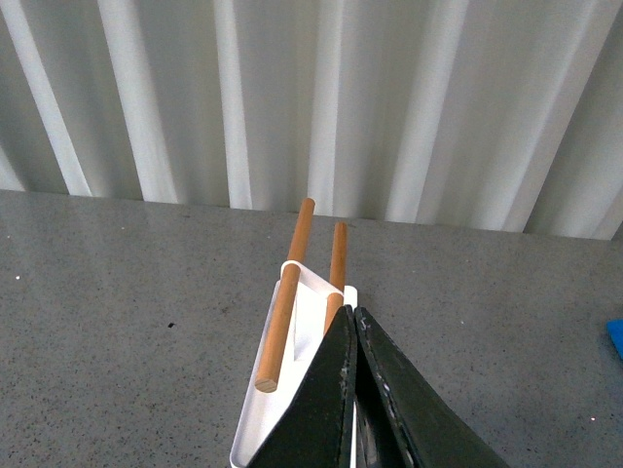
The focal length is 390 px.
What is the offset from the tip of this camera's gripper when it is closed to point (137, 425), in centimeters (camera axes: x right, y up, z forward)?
(-16.6, -14.7, 24.8)

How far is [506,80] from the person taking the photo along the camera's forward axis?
55.7cm

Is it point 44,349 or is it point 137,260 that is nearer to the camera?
point 44,349

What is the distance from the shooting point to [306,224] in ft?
1.283

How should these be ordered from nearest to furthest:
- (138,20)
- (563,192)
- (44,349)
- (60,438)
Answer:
(60,438)
(44,349)
(138,20)
(563,192)

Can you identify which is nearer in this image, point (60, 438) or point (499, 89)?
point (60, 438)

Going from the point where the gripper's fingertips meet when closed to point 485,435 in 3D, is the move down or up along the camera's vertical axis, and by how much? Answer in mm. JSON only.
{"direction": "down", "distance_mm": 161}

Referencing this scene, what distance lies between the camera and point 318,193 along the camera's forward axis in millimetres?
664

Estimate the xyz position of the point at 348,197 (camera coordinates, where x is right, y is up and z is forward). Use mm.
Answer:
(65, 72, 664)

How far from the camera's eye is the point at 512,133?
591mm

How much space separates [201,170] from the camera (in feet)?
2.262

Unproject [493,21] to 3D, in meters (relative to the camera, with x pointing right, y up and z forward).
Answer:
(0.238, 0.285, 0.503)

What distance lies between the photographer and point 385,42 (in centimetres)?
53.1

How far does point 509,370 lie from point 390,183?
34.4 centimetres

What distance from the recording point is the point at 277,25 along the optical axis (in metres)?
0.533

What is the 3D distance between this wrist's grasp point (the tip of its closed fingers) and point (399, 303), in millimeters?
424

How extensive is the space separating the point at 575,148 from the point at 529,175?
3.54 inches

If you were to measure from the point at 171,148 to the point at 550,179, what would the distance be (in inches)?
24.98

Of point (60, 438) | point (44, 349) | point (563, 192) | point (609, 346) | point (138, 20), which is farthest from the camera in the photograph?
point (563, 192)

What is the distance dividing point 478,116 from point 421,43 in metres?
0.146

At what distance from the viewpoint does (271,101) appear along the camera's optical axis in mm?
589

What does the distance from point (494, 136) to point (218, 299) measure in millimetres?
485

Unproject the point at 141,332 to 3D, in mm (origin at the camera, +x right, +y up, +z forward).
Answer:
(-194, -106, 442)

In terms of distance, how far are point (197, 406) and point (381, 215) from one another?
0.451 meters

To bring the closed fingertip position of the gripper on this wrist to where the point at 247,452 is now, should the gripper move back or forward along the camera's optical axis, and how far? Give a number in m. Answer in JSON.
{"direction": "forward", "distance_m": 0.229}

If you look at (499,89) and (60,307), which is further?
(499,89)

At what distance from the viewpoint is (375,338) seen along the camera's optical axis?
0.276 ft
